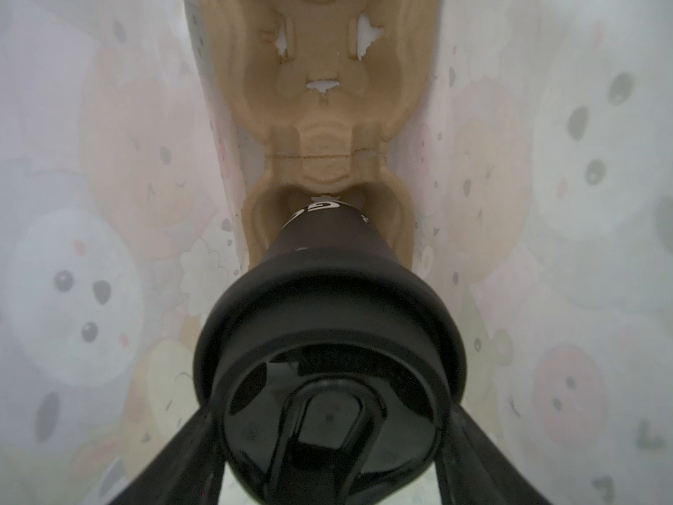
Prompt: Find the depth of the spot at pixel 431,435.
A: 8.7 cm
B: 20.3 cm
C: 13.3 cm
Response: A

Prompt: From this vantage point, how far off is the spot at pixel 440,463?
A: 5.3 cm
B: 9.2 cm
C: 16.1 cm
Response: B

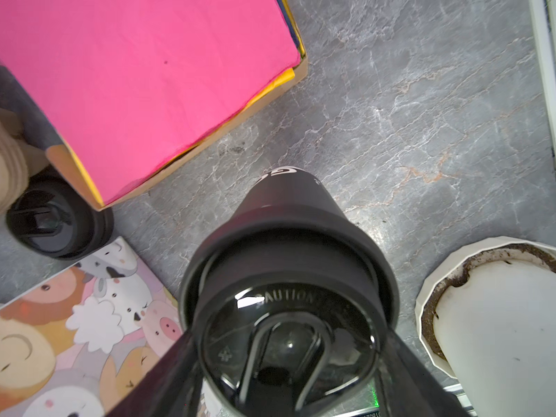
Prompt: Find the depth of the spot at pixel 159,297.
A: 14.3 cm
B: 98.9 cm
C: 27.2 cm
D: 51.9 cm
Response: C

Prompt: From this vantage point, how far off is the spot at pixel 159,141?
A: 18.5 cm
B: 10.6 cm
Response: A

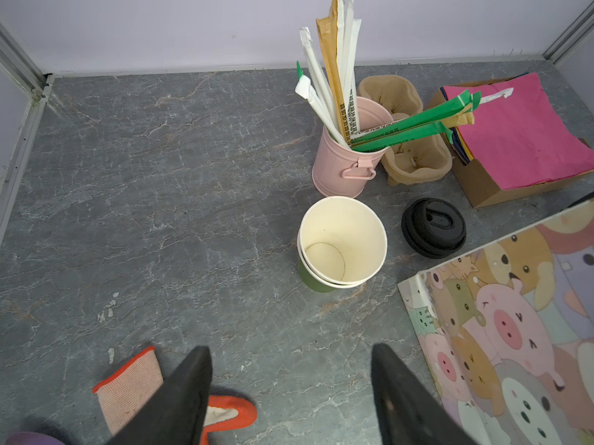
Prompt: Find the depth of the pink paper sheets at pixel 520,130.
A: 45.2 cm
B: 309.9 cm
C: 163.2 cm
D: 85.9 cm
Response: A

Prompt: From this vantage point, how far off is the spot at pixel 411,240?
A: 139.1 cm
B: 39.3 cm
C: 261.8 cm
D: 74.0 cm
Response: B

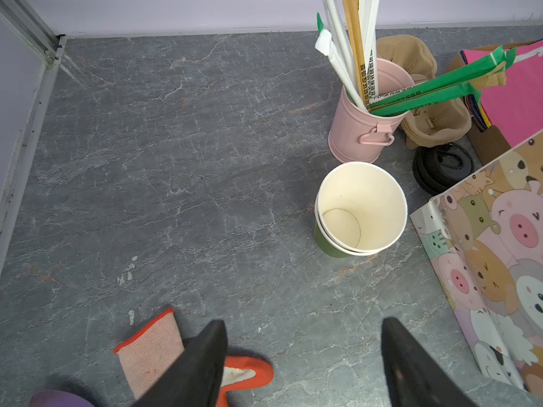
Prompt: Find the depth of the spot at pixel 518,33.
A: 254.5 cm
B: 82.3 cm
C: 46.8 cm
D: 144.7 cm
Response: C

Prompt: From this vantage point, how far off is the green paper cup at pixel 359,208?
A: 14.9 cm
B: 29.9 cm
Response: B

